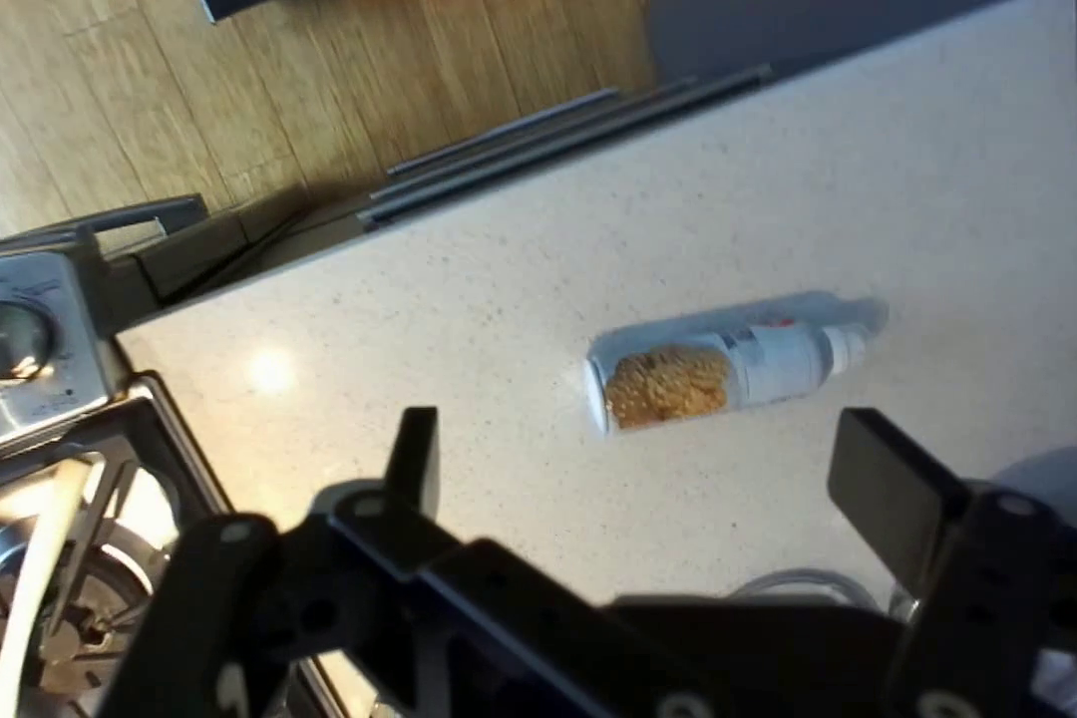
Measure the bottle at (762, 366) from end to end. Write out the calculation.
Physical size ≈ 19.4 cm
Endpoints: (589, 390), (863, 353)
Size in pixels = √((863 - 589)² + (390 - 353)²) = 276 px
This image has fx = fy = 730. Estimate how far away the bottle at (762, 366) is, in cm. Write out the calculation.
Depth = focal length × physical size / size in pixels = 730 × 19.4 / 276 = 51.3 cm
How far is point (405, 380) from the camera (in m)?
0.519
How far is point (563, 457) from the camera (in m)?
0.548
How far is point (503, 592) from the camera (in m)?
0.089
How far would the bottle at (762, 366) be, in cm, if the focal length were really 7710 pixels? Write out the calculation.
Depth = focal length × physical size / size in pixels = 7710 × 19.4 / 276 = 541.9 cm
